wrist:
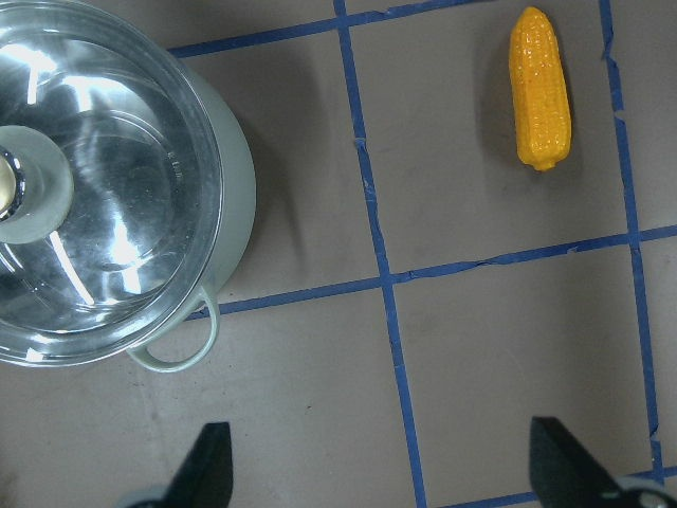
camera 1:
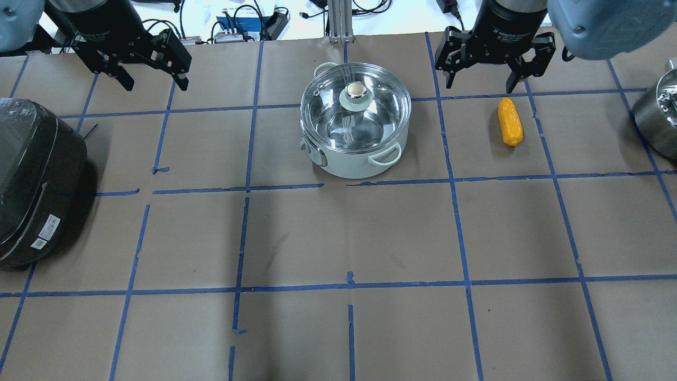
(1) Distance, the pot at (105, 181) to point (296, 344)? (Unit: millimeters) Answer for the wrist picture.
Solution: About 220 millimetres.
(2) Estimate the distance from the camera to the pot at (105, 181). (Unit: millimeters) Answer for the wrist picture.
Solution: I'd say 411 millimetres.
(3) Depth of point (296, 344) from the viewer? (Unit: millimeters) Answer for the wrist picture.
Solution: The camera is 462 millimetres from point (296, 344).
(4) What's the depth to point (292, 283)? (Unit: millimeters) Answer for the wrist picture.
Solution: It's roughly 456 millimetres from the lens.
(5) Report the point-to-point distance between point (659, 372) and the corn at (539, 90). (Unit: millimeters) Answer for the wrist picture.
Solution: Best guess: 292 millimetres.
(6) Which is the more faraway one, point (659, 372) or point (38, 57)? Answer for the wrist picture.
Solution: That's point (659, 372).
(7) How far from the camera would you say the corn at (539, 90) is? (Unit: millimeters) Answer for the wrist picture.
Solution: 406 millimetres from the camera.
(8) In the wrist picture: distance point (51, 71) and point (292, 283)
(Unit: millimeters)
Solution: Roughly 253 millimetres.
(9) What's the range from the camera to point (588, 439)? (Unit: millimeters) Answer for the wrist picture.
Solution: The depth is 471 millimetres.
